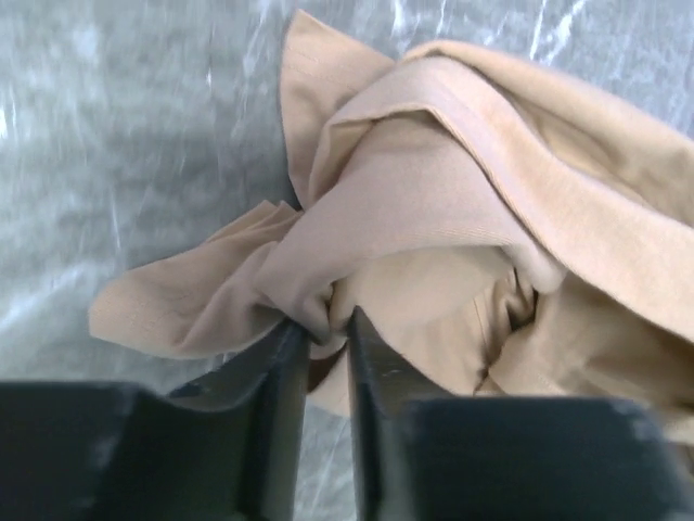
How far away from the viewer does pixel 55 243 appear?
0.137m

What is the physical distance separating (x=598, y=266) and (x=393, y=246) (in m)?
0.086

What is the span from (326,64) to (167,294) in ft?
0.371

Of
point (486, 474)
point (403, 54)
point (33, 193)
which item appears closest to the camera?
point (486, 474)

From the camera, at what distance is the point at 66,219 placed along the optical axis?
0.452 ft

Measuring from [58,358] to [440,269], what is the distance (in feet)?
0.474

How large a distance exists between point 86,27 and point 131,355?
11.1cm

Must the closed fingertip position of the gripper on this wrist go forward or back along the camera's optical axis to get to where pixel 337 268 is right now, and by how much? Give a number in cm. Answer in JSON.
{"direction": "back", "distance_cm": 2.8}

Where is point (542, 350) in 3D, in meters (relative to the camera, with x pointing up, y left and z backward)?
(-0.047, -0.107, -0.228)

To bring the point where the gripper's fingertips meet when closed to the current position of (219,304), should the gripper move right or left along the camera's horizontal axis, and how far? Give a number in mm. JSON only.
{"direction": "left", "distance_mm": 38}

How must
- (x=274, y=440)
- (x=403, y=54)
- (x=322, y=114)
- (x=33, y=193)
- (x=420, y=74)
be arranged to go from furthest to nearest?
(x=403, y=54) > (x=322, y=114) > (x=420, y=74) > (x=33, y=193) > (x=274, y=440)

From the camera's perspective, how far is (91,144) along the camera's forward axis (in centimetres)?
13.8

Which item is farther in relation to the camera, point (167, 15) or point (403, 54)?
point (403, 54)

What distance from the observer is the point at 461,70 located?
0.517 ft

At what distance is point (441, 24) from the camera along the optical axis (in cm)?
21.1

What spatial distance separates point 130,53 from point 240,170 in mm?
53

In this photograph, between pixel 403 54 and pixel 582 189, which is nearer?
pixel 582 189

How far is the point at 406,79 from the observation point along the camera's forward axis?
0.494 ft

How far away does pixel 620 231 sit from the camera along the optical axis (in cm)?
15.3

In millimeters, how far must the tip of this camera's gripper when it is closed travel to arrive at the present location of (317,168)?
56

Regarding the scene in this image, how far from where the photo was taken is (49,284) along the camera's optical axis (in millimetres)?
138

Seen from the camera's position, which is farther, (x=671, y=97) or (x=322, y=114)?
(x=671, y=97)

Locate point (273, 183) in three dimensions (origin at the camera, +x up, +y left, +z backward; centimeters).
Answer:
(3.3, 3.0, -17.7)

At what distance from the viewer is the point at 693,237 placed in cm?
15.3

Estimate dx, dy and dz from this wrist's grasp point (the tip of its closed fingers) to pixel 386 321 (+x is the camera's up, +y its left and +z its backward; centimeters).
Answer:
(-0.6, -2.2, -2.1)

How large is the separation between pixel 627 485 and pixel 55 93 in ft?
0.537

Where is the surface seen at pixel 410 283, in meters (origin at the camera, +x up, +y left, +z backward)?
(-0.008, -0.026, -0.169)
